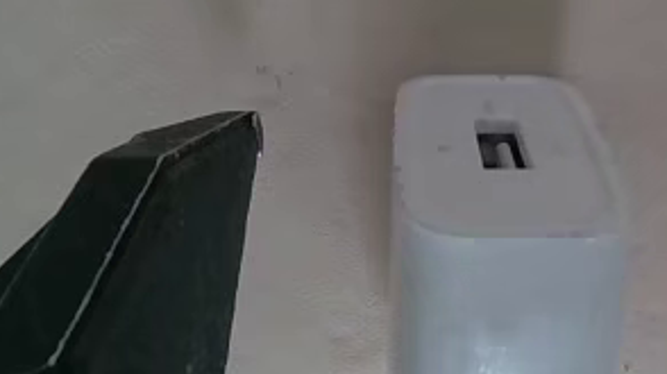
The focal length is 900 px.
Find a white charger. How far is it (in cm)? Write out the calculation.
Position in the image: (507, 187)
Opposite edges: (396, 325), (621, 327)
Span in the image = sqrt((621 - 396)**2 + (327 - 325)**2) = 225 px
Physical span ~ 2.4 cm
Distance = focal length * physical span / span in the image = 900 * 2.4 / 225 = 9.6 cm
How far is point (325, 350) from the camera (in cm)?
13.8
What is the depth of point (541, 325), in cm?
9.0
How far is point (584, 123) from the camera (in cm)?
10.3
